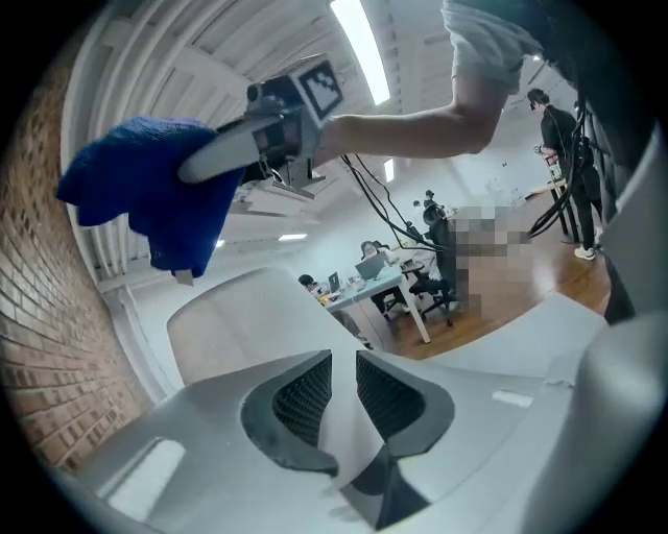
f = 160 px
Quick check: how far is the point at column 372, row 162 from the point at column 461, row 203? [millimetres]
They're about 2592 millimetres apart.
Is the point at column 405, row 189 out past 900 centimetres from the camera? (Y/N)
N.
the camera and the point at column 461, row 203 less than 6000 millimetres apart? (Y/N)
Y.
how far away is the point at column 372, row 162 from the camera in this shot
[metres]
3.393 metres from the camera.
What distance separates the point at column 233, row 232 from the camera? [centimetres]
Around 295.5 centimetres.
